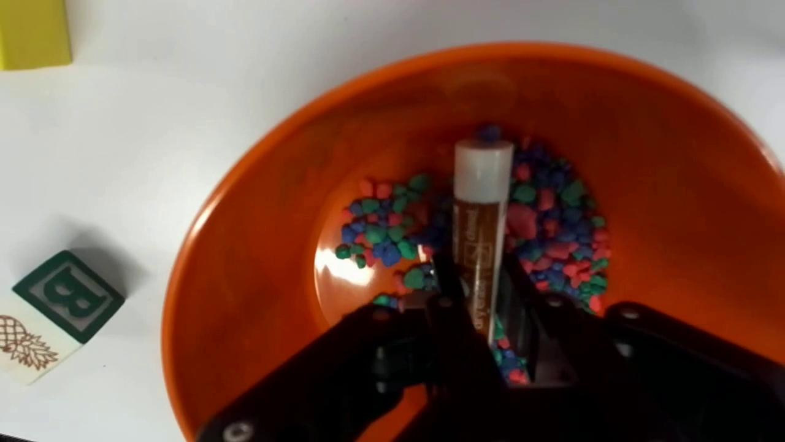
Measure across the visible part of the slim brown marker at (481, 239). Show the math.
True size ≈ 1.7 cm
Opposite edges: (452, 237), (504, 242)
Size in the image = √((504 - 452)² + (242 - 237)²) = 52 px
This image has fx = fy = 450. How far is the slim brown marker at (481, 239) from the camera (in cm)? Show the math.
Depth = focal length × true size / size in the image = 450 × 1.7 / 52 = 14.7 cm
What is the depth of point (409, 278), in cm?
18.2
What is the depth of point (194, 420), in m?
0.13
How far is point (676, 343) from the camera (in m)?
0.10
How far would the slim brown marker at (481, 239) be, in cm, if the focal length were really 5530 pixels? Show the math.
Depth = focal length × true size / size in the image = 5530 × 1.7 / 52 = 180.8 cm
